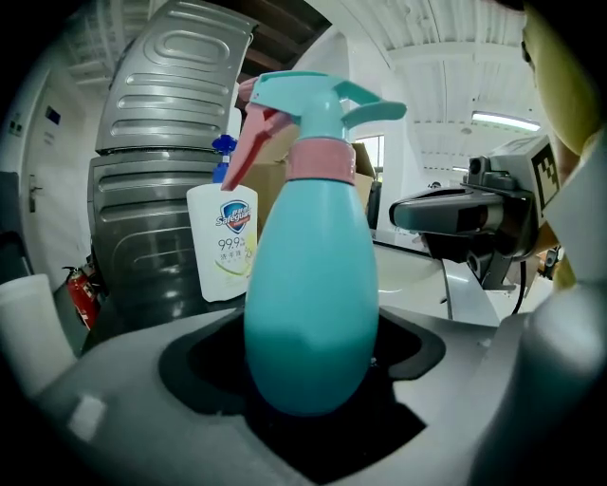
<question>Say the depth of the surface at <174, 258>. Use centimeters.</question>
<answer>From where the picture was taken, the surface at <174, 258> is about 41.2 centimeters away.</answer>
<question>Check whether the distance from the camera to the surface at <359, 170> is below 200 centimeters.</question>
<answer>Yes</answer>
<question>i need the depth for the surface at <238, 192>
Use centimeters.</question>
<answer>From the lens, the surface at <238, 192> is about 15.9 centimeters away.</answer>
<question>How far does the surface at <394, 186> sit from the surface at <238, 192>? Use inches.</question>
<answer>The estimated distance from the surface at <394, 186> to the surface at <238, 192> is 69.6 inches.</answer>
